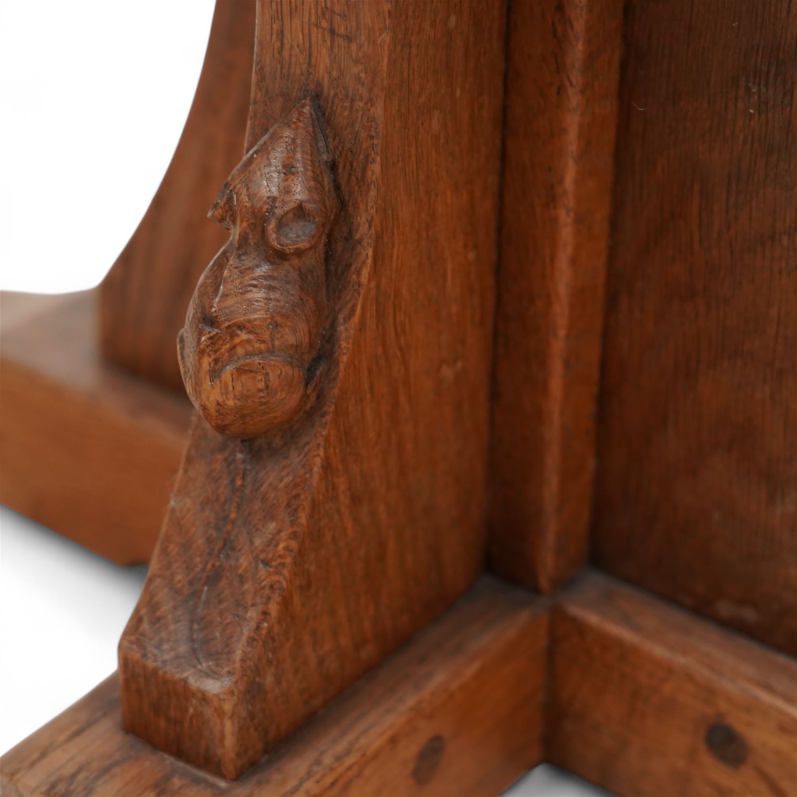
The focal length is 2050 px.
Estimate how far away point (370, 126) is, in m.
0.344
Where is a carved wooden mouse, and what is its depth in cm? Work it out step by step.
Location: (264, 285)
Edge pixels: (233, 436), (304, 99)
Size in pixels = √((304 − 233)² + (436 − 99)²) = 344 px
Physical size ≈ 5.8 cm
Distance from the camera = focal length × physical size ÷ size in pixels = 2050 × 5.8 ÷ 344 = 34.6 cm
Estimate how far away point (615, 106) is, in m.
0.375
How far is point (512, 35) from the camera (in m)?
0.365
